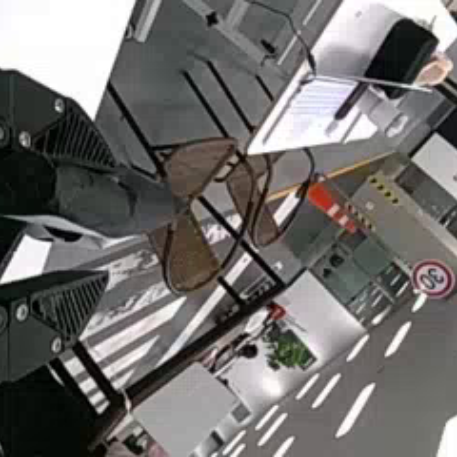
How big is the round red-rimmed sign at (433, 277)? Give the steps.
Actual size ≈ 42.9 cm
Endpoints: (433, 261), (433, 298)
Apparent size = 298 - 261 = 37 px
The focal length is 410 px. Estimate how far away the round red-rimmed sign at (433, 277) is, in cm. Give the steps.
Depth = focal length * actual size / apparent size = 410 * 42.9 / 37 = 475.4 cm
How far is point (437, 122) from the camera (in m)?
8.780
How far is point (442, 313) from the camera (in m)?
6.699
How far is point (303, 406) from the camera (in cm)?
749.1
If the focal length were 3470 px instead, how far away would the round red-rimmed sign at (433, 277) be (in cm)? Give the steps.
Depth = focal length * actual size / apparent size = 3470 * 42.9 / 37 = 4023.3 cm
